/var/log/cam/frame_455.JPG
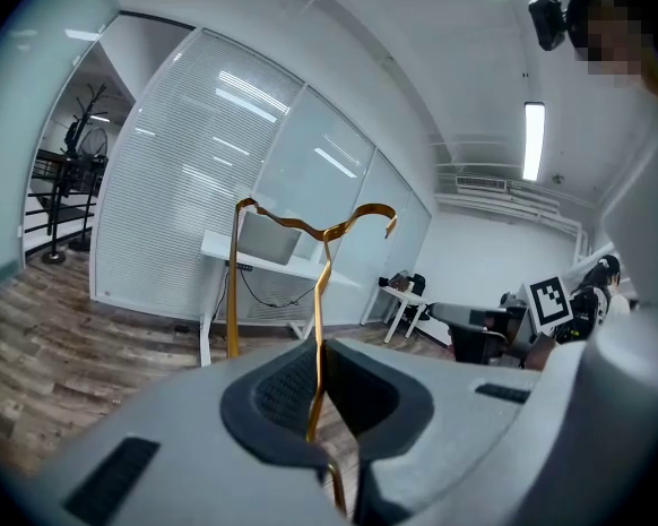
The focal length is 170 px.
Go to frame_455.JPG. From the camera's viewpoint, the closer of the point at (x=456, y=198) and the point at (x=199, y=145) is the point at (x=199, y=145).
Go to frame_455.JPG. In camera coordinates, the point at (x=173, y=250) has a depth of 0.99 m.
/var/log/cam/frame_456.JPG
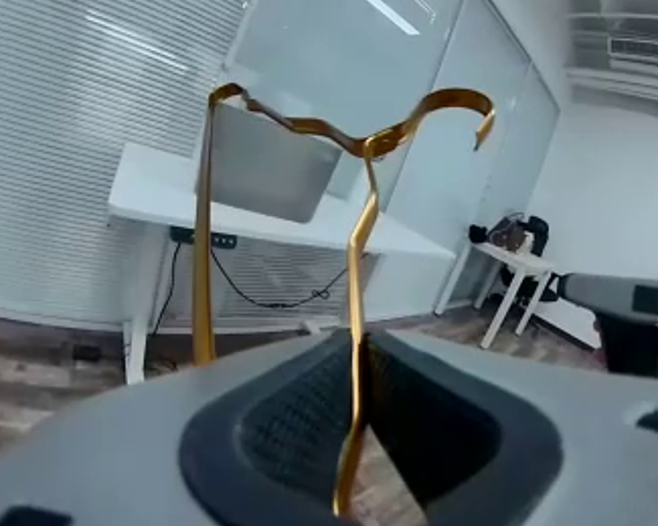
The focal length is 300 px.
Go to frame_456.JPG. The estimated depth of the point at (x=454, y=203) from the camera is 2.08 m.
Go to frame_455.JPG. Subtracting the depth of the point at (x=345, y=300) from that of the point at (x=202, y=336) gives -1.28 m.
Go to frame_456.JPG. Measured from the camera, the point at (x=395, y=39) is 1.20 m away.
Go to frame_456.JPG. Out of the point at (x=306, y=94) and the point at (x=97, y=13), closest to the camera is the point at (x=97, y=13).
